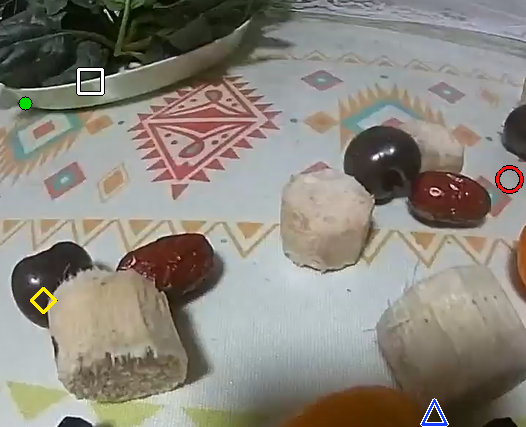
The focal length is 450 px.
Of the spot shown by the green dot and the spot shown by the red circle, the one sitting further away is the spot shown by the green dot.
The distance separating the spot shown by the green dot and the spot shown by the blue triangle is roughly 25.7 cm.
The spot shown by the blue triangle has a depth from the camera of 9.5 cm.
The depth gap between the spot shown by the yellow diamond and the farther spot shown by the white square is 9.4 cm.
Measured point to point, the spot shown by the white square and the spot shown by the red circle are 20.8 cm apart.
